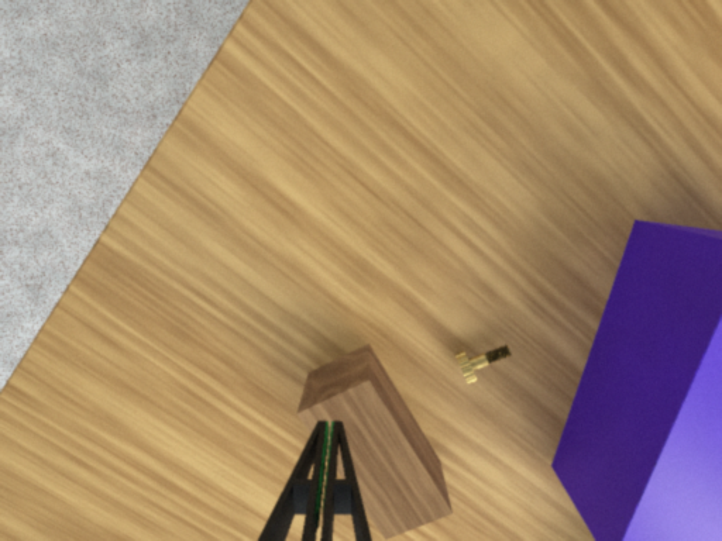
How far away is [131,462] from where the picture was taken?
20.2cm

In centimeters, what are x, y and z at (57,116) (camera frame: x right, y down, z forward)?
(-67.9, -34.5, 82.4)

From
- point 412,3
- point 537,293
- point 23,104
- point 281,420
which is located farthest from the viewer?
point 23,104

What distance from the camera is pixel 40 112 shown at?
0.822 meters

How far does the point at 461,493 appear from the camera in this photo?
0.204m

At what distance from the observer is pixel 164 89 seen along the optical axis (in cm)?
80.4

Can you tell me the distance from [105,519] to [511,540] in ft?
0.773

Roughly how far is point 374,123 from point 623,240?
120 mm

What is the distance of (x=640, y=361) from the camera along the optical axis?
0.479 ft

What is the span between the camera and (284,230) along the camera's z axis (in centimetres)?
16.3

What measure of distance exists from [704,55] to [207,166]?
0.656ft

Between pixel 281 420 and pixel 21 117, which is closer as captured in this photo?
pixel 281 420

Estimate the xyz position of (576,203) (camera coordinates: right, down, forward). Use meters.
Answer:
(0.092, -0.029, 0.158)

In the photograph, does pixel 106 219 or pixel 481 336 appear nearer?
pixel 481 336

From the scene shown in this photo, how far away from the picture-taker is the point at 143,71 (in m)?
0.794

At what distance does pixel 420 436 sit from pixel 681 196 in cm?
15.8

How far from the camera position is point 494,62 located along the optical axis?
14.3 centimetres

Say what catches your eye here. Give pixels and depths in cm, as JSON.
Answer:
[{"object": "bolt", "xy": [480, 361], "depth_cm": 16.9}, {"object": "block", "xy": [378, 441], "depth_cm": 15.7}]
